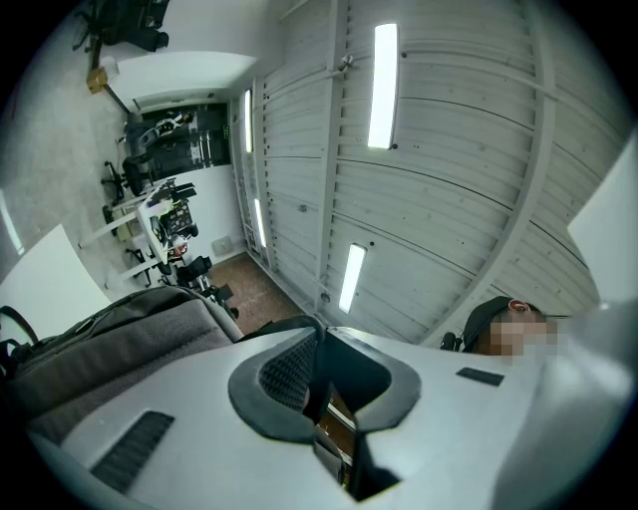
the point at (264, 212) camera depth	366.9 cm
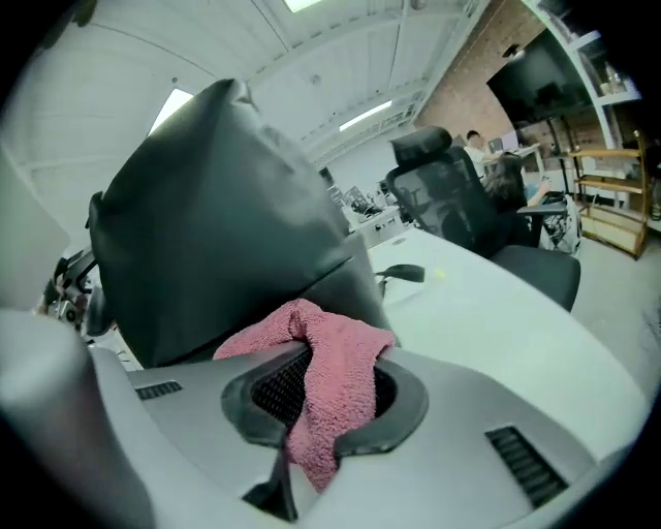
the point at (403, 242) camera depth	54.7 cm
